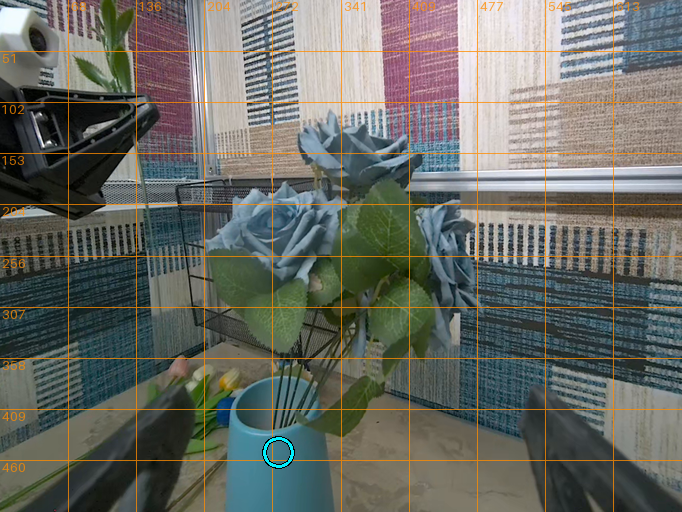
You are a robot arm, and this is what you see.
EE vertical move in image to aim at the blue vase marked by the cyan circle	Down.
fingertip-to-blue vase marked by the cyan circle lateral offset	Left 54 millimeters.
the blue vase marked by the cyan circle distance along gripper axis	86 millimeters.
